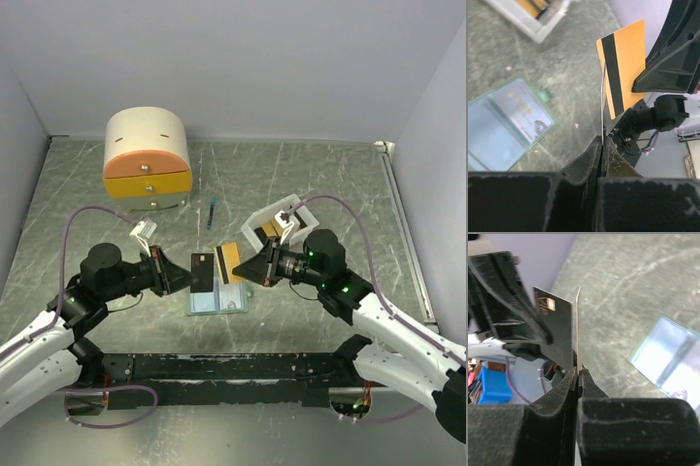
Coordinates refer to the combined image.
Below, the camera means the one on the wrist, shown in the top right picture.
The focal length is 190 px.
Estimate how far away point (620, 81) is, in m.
0.179
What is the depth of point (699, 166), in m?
0.886
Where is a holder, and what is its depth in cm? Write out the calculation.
Position in the image: (501, 125)
Edge pixels: (475, 98), (522, 155)
Size in pixels = √((522 - 475)² + (155 - 98)²) = 74 px
Real size ≈ 10.2 cm
Distance = focal length × real size / size in pixels = 190 × 10.2 / 74 = 26.2 cm
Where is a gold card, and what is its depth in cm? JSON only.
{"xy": [622, 67], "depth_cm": 17.2}
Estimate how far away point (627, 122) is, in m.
0.522
